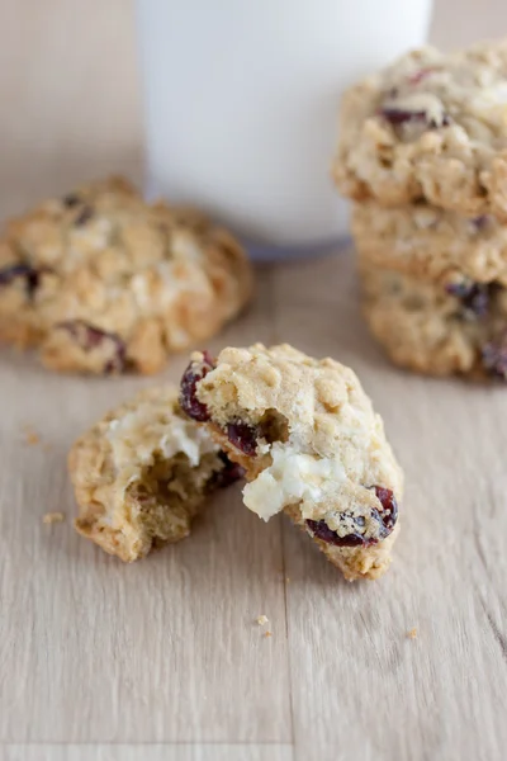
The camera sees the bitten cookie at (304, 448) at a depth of 32 cm.
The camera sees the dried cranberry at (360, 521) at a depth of 31 cm.
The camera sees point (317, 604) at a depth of 32 cm.
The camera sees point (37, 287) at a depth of 38 cm.
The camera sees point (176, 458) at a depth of 34 cm.
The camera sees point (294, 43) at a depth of 37 cm.
